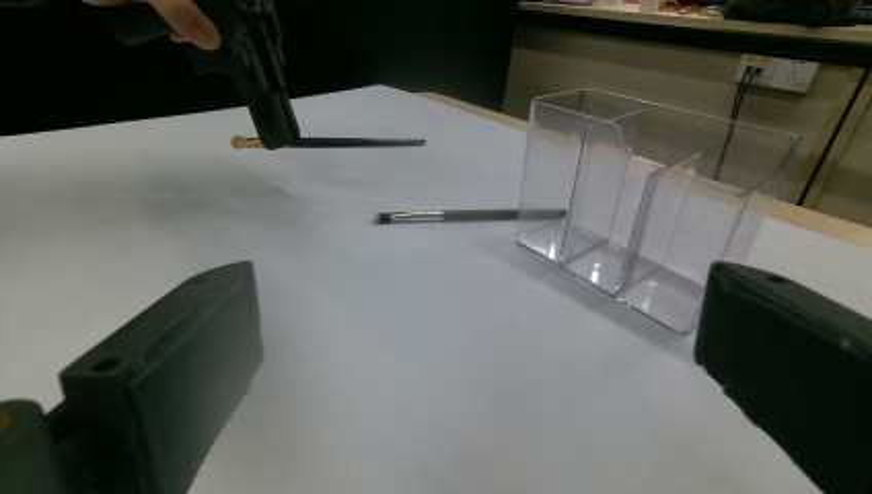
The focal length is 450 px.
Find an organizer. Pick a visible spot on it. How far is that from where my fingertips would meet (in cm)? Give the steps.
Where the fingertips would meet: at (470, 272), depth ≈ 11.2 cm
Organizer: at (661, 175), depth ≈ 21.9 cm
Ahead = object depth − fingertip depth = 21.9 − 11.2 = 10.7 cm
Right of the fingertips ≈ 10.2 cm
Down from the fingertips ≈ -4.1 cm
Distance = √(ahead² + right² + down²) = √(10.7² + 10.2² + (-4.1)²) = 15.3 cm
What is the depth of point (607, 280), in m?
0.265
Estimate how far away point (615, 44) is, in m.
1.483
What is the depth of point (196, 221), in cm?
33.5
